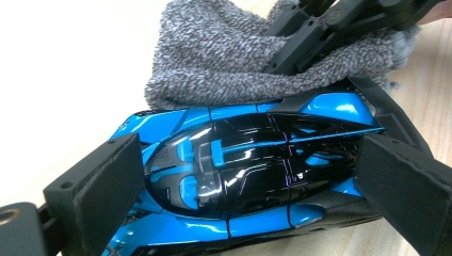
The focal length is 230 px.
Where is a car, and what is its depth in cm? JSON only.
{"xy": [248, 163], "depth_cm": 9.0}
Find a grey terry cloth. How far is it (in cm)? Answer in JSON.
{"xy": [213, 50], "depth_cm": 12.2}
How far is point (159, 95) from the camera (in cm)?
11.7
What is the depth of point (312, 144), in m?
0.10
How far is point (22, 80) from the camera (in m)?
0.15
